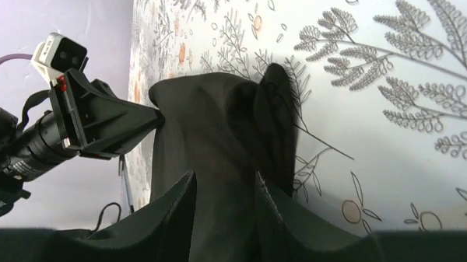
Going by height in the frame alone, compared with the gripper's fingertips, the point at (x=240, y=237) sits lower.
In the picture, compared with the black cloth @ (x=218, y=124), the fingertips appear lower.
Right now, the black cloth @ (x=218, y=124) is 1.9 inches from the gripper tips.
